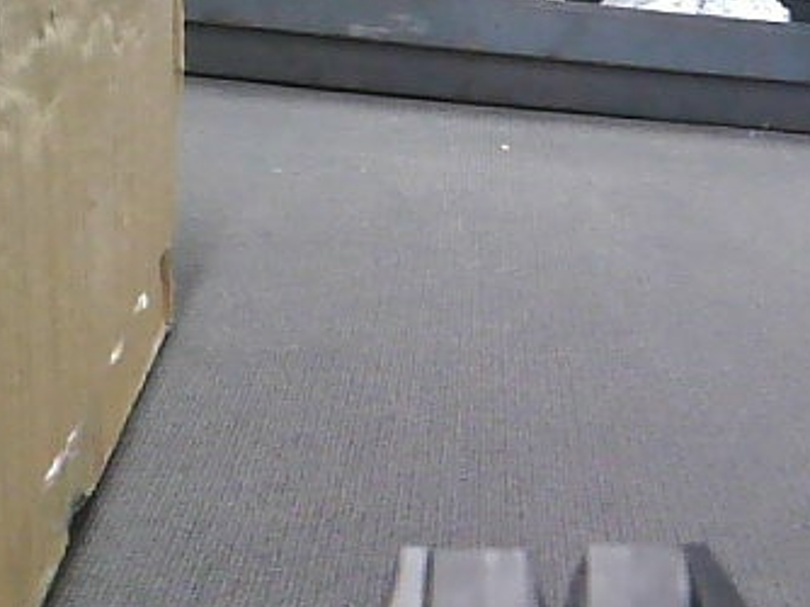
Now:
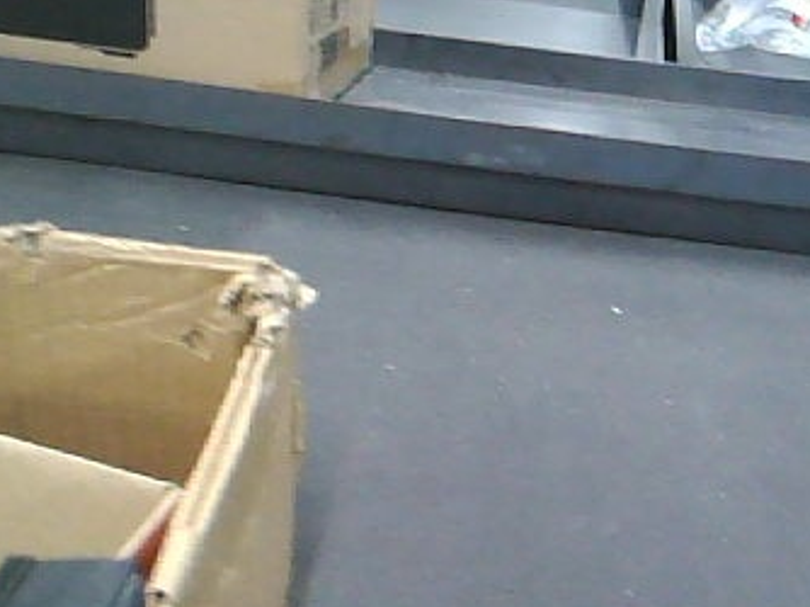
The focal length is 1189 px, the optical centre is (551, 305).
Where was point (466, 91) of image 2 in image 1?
hidden
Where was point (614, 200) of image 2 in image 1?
[498, 71]
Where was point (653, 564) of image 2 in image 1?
[551, 287]
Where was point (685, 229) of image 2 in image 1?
[568, 100]
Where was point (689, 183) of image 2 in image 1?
[570, 48]
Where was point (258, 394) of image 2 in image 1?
out of view
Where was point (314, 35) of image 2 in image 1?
out of view
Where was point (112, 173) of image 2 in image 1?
out of view
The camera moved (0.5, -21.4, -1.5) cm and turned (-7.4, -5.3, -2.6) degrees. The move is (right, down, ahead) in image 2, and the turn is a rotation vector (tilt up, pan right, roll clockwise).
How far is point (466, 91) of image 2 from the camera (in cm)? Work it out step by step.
Match in image 1: hidden, so can't triangulate
Estimated depth ≈ 107.1 cm
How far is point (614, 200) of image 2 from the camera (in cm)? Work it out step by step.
Match in image 1: (498, 71)
Lens distortion: small
Corrected for the turn = (498, 71) rotated by (7.4, 5.3, 2.6) degrees = (623, -94)
Shift in y = -94 - 200 = -294 px
Pixels from centre = -94 - 305 = -399 px
Depth = (focal length * move down - pixels from centre * move ahead) / shift = (1189 * (-21.4) - (-399) * (-1.5)) / (-294) = (-25444.6 - 598.5) / (-294) = -26043.1 / (-294) = 88.6 cm
